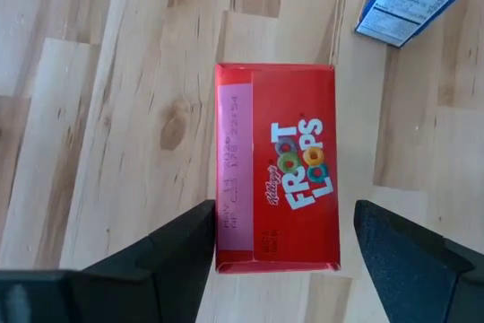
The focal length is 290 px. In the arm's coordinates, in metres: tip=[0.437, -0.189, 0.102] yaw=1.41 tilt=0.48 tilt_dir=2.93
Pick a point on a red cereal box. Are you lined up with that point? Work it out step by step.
Red cereal box: pixel (275, 166)
Spot straight below the gripper: (290, 214)
Gap right in the image ≈ -0.007 m
Gap up in the image ≈ 0.016 m
Image right, in the arm's axes = (cos(yaw), sin(yaw)) = (cos(1.41), sin(1.41)) = (0.160, 0.987)
Image up, in the arm's axes = (-sin(yaw), cos(yaw)) = (-0.987, 0.160)
Move = gap right × image right + gap up × image up = -0.007 × (0.160, 0.987) + 0.016 × (-0.987, 0.160) = (-0.017, -0.004) m
Goal = tip + move = (0.437, -0.189) + (-0.017, -0.004) = (0.420, -0.193) m
Length of the move = √((-0.017)² + (-0.004)²) = 0.017 m
Lined up (within 0.02 m)? 0.017 < 0.02, so yes
